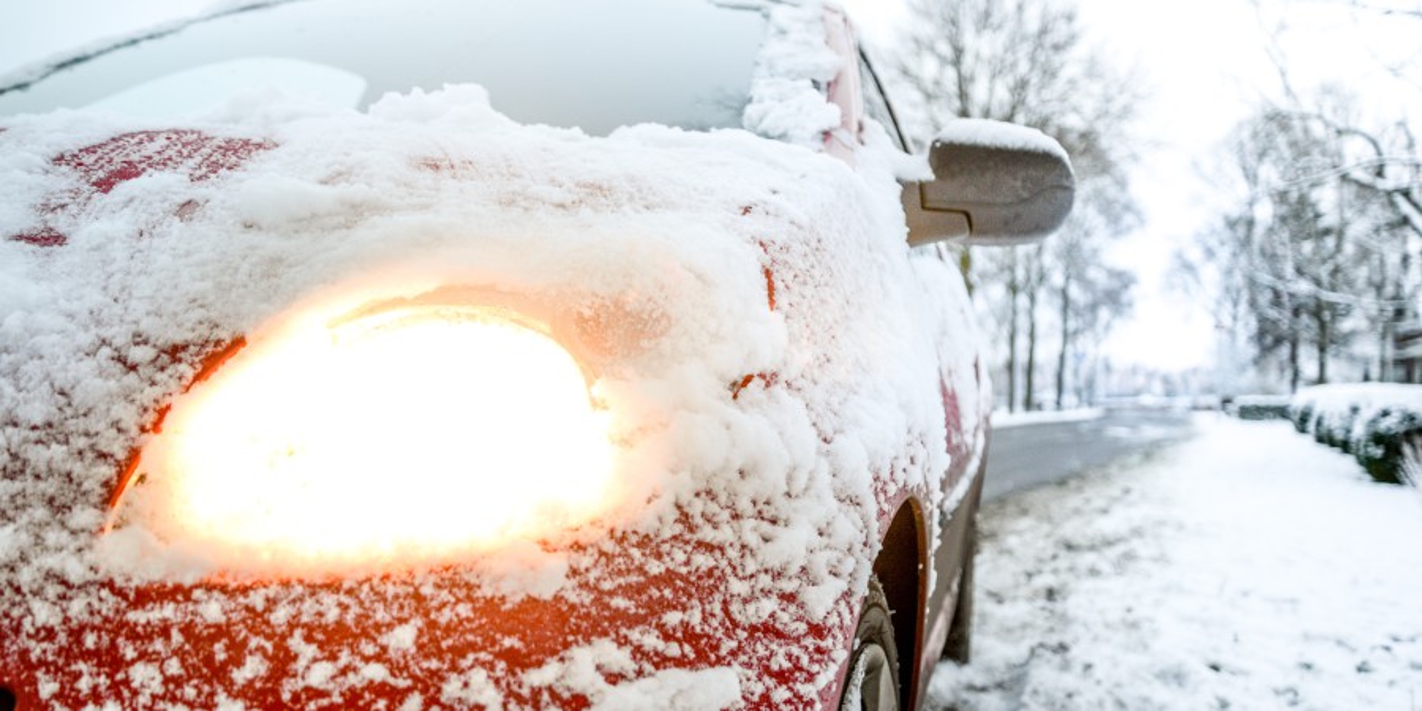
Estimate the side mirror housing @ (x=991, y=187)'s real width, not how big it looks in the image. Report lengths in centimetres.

~20.5 cm

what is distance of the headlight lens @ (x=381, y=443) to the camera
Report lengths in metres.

~0.978 m

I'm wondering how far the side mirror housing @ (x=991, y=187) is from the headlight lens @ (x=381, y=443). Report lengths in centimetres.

~75.0 cm

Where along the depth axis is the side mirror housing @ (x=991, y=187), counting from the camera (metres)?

~1.207 m

